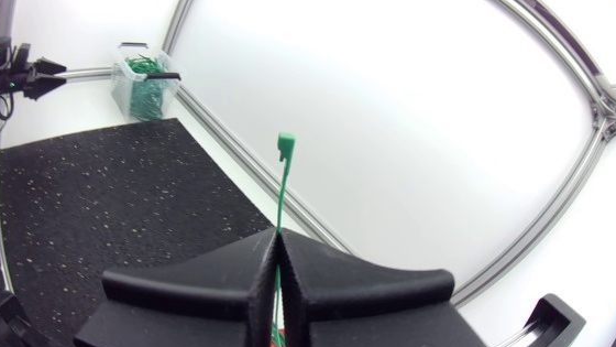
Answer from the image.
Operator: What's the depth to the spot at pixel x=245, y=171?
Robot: Approx. 72.9 centimeters.
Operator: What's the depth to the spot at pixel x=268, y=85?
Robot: Approx. 68.1 centimeters.
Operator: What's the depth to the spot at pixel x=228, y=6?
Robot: Approx. 67.9 centimeters.
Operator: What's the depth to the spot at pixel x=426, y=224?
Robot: Approx. 55.2 centimeters.
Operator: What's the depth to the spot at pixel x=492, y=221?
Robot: Approx. 46.4 centimeters.
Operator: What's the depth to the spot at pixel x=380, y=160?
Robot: Approx. 57.8 centimeters.
